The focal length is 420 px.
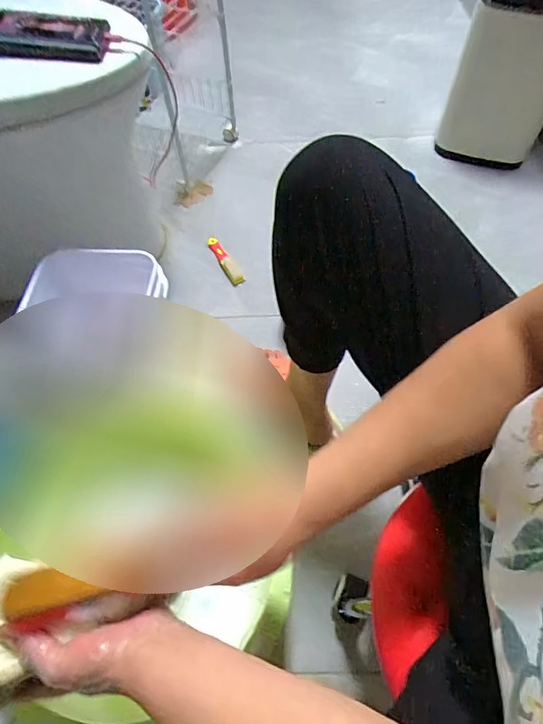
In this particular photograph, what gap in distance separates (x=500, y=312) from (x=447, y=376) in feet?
0.198

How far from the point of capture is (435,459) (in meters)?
0.304

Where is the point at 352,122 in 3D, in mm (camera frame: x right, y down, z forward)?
(258, -764, 1329)

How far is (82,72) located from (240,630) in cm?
77.3

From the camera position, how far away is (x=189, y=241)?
0.998 meters

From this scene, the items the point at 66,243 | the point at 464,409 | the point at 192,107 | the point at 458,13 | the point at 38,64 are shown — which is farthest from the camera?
the point at 458,13

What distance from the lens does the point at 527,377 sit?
10.88 inches

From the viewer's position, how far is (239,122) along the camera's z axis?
3.801 feet

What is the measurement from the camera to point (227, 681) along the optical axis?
0.282 meters

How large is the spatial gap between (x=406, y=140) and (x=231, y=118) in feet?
1.583

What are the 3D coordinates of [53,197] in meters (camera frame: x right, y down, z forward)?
(-0.417, -0.315, 0.798)

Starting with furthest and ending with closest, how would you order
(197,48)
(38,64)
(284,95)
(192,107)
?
(284,95)
(192,107)
(197,48)
(38,64)

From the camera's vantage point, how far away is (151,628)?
0.330m

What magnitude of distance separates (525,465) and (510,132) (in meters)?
1.166

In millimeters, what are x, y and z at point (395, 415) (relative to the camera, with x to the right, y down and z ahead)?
(92, 40, 310)

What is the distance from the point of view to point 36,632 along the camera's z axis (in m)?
0.326

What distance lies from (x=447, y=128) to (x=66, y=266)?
3.097 feet

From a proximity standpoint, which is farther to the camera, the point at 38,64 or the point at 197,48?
the point at 197,48

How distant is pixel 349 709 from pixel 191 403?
0.585 m

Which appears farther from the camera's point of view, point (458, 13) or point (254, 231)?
point (458, 13)

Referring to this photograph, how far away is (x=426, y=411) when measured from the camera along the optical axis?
0.299 m

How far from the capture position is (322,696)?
0.876ft

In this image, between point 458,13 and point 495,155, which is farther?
point 458,13
